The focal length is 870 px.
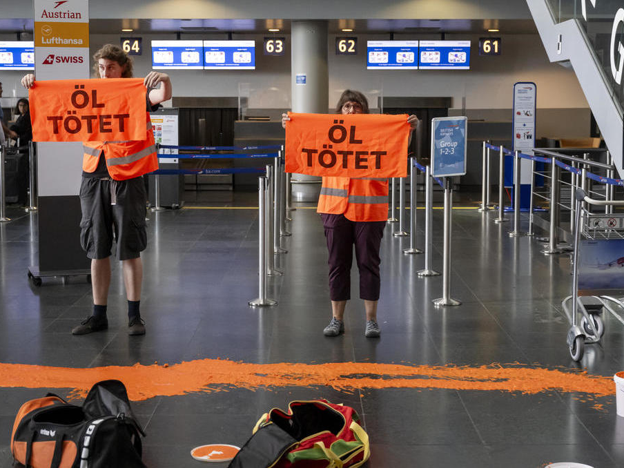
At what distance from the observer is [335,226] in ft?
20.1

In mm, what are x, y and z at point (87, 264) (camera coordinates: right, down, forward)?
(-2155, 295, 8303)

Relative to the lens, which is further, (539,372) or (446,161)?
(446,161)

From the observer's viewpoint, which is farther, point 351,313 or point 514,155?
point 514,155

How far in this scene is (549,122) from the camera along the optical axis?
21.5 metres

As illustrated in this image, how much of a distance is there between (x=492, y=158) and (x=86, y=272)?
12.4 meters

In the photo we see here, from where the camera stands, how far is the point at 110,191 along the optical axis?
20.3 feet

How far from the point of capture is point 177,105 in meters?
21.1

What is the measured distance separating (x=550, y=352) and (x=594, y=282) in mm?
562

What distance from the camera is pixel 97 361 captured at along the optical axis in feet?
18.6

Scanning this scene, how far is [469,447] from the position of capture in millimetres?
4237

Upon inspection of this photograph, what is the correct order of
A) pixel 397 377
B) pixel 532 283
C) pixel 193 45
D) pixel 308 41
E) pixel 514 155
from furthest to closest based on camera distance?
pixel 193 45 → pixel 308 41 → pixel 514 155 → pixel 532 283 → pixel 397 377

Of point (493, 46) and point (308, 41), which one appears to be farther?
point (493, 46)

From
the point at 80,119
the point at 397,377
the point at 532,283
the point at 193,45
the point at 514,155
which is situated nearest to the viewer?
the point at 397,377

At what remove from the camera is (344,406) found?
4469 mm

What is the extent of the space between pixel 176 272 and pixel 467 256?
3357 millimetres

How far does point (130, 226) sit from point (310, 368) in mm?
1706

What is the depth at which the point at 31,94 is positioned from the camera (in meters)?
6.34

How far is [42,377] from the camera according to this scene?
5.27 m

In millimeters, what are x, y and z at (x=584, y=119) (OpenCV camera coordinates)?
(6581, -2781, 21469)

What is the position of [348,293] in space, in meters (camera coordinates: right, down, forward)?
(0.27, 0.43, 6.32)

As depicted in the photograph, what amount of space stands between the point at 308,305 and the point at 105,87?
8.20 ft

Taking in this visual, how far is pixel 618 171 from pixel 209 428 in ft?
16.5
